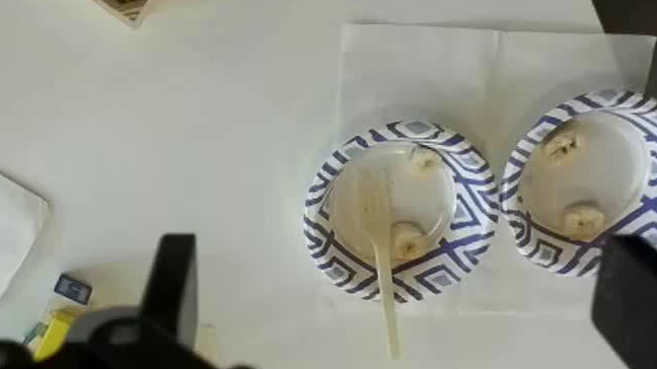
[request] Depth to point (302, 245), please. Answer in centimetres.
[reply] 61.2
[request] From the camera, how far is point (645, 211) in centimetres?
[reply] 62.1
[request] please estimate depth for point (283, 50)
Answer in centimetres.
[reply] 55.6
